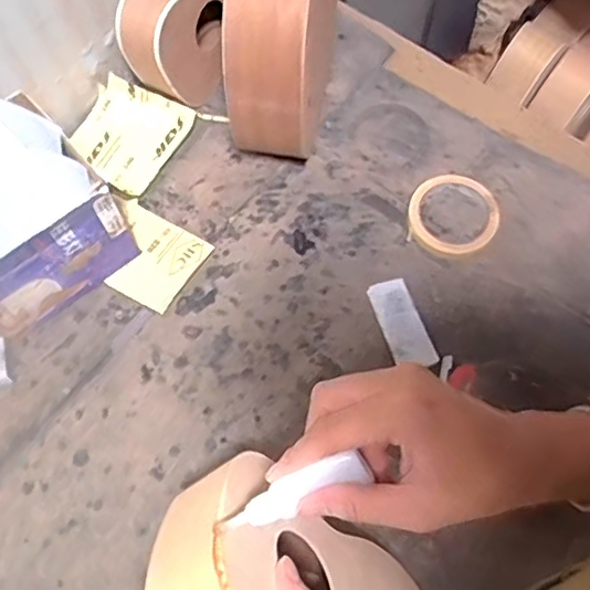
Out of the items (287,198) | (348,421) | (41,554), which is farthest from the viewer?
(287,198)

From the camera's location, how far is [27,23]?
0.650m

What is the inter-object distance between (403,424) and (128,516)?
380 millimetres

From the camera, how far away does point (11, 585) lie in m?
0.574

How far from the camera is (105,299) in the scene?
2.237 feet

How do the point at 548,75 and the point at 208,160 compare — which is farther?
the point at 548,75

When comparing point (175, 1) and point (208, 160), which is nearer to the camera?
point (175, 1)

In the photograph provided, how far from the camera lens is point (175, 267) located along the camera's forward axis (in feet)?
2.243

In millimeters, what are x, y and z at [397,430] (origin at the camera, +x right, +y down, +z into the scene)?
(52, 69, 321)

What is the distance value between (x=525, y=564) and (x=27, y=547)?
0.459 m

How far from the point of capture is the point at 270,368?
653 millimetres

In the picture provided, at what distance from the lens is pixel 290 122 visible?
24.26 inches

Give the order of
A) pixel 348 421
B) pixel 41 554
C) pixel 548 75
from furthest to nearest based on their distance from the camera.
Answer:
pixel 548 75
pixel 41 554
pixel 348 421

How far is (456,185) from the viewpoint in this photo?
71.6 cm

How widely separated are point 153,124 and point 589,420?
23.20 inches

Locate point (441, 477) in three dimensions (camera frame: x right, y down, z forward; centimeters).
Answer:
(7.5, 9.4, 32.2)

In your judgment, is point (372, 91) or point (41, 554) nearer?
point (41, 554)

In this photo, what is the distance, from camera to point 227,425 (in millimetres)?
632

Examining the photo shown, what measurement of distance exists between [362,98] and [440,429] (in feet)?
1.813

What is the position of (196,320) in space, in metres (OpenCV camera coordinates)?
(-0.106, 0.028, 0.673)

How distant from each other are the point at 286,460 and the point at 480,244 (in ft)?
1.363

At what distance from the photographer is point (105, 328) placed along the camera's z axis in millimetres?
674

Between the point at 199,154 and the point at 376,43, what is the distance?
269mm
